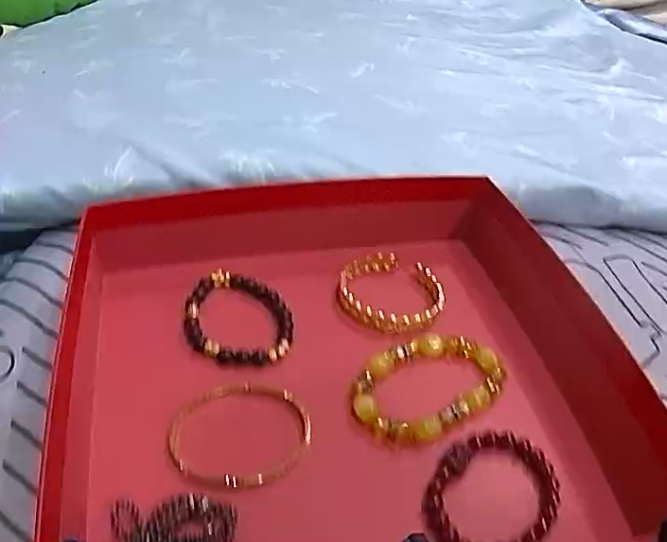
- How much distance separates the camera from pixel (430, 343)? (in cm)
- 29.4 cm
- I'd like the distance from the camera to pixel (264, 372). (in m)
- 0.277 m
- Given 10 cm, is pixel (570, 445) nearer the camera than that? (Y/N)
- N
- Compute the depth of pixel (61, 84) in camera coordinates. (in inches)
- 19.3 in
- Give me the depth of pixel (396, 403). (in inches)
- 10.5 in
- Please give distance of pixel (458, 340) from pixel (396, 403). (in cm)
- 5.3 cm
